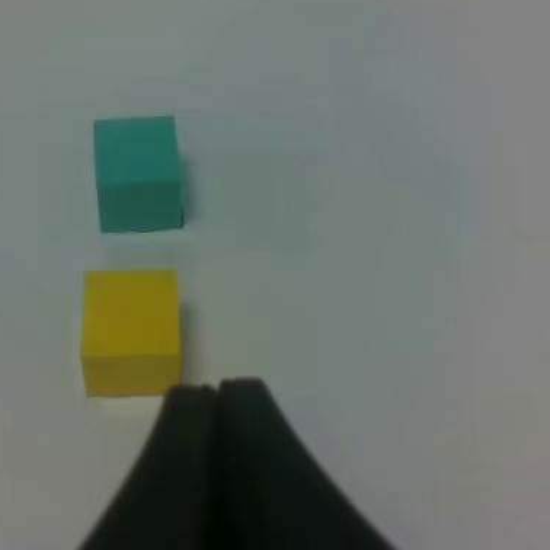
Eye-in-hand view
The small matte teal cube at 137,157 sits 16.5in from the camera.
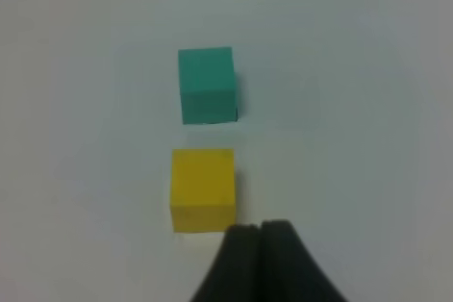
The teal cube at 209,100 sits 16.5in from the camera.
